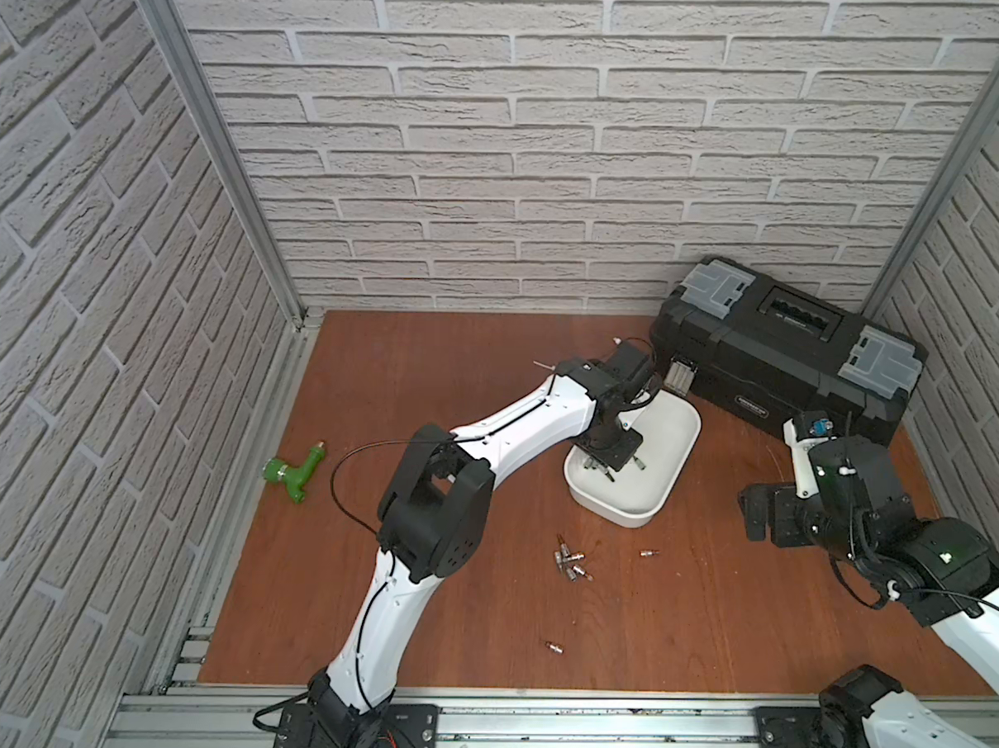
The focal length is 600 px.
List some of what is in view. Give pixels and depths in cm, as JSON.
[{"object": "aluminium mounting rail", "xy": [480, 736], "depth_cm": 76.6}, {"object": "green toy drill", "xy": [294, 477], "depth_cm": 97.3}, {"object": "black plastic toolbox", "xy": [858, 379], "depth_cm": 90.1}]
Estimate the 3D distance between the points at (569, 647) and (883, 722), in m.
0.38
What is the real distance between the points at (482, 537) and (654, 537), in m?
0.41
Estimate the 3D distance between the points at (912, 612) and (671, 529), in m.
0.45
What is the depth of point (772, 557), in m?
0.91
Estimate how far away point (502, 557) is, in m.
0.90
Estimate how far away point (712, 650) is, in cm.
82.7
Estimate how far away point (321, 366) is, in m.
1.15
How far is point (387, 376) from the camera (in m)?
1.13
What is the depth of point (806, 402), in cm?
92.5
